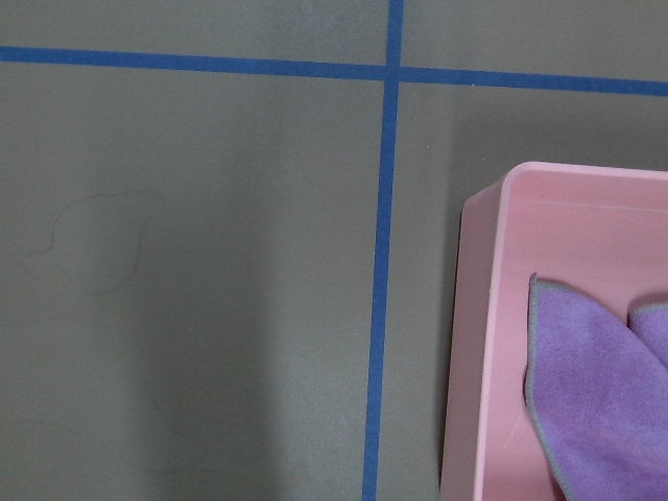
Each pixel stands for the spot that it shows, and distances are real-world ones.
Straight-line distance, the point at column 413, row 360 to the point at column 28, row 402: 0.273 metres.
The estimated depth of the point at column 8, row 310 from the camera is 0.336 metres.
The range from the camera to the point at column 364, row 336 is 0.339 metres.
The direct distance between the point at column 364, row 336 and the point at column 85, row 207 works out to 0.214 metres.
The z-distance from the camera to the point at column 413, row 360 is 0.341 metres.
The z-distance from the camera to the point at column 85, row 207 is 0.333 metres.
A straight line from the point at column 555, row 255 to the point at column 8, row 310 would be 0.383 metres long.
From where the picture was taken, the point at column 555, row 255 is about 0.336 metres away.
